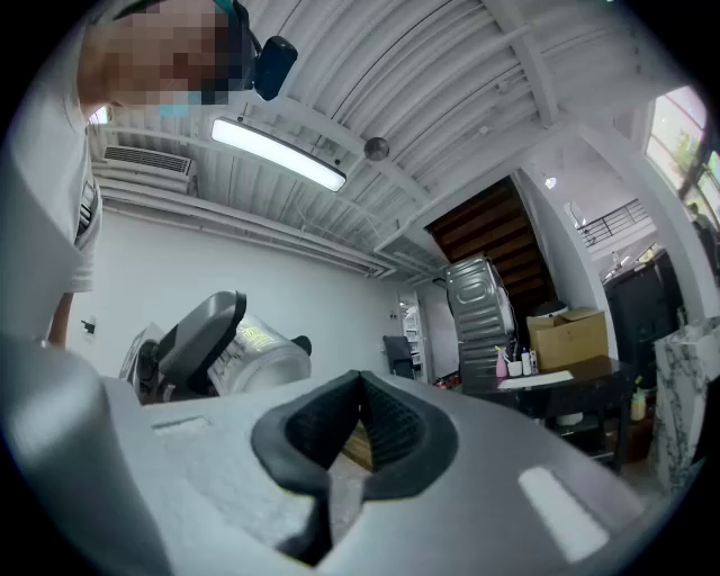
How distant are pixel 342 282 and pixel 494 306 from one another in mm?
2145

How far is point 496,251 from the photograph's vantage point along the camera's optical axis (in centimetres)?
208.8

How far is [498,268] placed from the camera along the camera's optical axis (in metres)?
2.230

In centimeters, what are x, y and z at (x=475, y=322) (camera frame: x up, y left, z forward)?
(-33.9, -112.9, 147.4)

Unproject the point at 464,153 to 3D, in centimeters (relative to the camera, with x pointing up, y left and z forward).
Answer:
(143.7, -110.4, 136.7)

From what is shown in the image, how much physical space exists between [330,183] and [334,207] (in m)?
0.720

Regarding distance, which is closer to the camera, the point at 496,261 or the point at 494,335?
the point at 494,335

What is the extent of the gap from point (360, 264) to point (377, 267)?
0.322m

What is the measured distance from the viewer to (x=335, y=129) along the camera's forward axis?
3.704ft

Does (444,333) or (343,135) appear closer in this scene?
(343,135)

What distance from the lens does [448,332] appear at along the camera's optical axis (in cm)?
391.1

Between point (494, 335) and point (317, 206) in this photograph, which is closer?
point (494, 335)

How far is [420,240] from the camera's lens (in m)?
2.442

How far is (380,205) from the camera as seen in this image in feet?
6.967

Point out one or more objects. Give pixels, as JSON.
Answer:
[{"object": "bottle", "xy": [269, 356]}]

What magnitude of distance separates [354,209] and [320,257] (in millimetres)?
873

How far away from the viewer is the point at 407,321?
350.7cm

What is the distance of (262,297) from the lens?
6.445 feet
